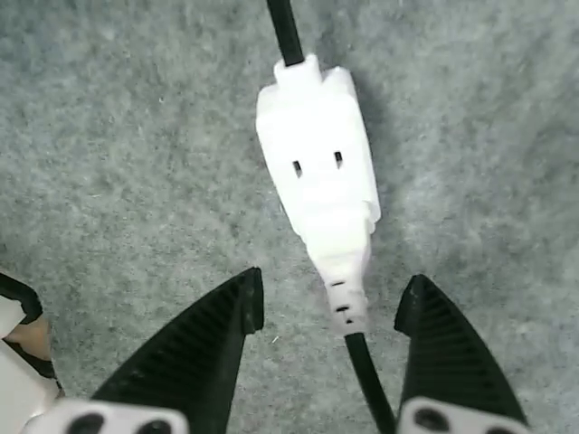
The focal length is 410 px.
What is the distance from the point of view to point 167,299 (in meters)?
0.18

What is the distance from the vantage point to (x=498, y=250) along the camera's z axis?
15.2cm

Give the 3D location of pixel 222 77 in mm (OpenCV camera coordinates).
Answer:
(-25, -46, 133)

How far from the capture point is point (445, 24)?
11.8 cm

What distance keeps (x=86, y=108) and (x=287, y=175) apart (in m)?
0.08

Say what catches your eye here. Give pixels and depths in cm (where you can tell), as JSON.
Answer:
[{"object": "white plug", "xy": [347, 294], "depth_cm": 12.3}, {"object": "black cord", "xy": [284, 26]}, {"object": "white socket", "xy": [316, 171], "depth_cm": 12.0}]

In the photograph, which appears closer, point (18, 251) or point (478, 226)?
point (478, 226)

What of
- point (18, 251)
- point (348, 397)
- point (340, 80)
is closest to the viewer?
point (340, 80)

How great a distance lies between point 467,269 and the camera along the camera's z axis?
6.20 inches

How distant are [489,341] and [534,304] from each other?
2.5cm

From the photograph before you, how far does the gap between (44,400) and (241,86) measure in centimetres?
17.2

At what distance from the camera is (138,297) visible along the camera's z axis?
18.5 cm

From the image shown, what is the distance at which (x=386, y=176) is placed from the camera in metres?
0.14

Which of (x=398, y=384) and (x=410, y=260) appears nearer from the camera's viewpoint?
(x=410, y=260)

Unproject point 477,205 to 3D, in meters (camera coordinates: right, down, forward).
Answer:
(0.063, -0.004, 0.144)

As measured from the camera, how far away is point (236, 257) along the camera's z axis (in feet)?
0.55

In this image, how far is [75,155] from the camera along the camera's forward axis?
154mm
